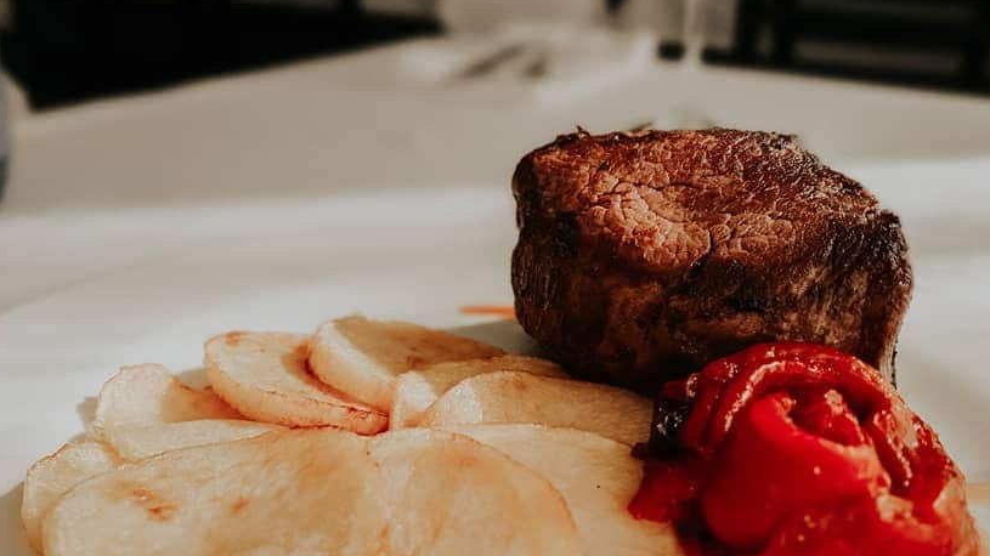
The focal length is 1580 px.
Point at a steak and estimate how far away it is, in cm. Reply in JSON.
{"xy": [701, 251], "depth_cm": 31.8}
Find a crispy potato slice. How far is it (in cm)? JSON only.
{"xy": [219, 548], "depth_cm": 26.7}
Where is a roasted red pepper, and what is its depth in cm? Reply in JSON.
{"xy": [813, 492], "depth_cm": 27.6}
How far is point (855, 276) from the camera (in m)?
0.317
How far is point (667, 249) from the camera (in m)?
0.319
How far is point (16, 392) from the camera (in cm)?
31.7
